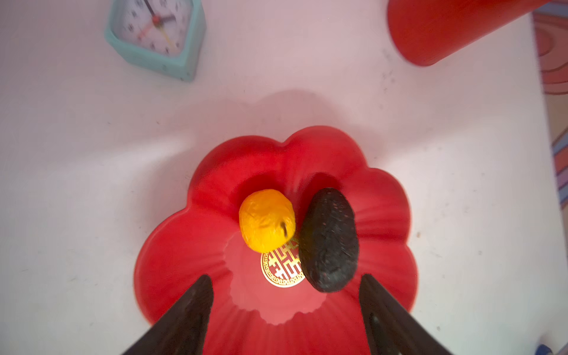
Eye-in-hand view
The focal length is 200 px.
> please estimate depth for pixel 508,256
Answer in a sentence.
Pixel 508,256 is at a depth of 322 mm.
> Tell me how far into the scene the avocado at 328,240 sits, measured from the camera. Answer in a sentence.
Looking through the camera, the avocado at 328,240 is about 171 mm away.
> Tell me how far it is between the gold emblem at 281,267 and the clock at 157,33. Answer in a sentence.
The distance of the gold emblem at 281,267 from the clock at 157,33 is about 232 mm.
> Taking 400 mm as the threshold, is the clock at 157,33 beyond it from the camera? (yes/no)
no
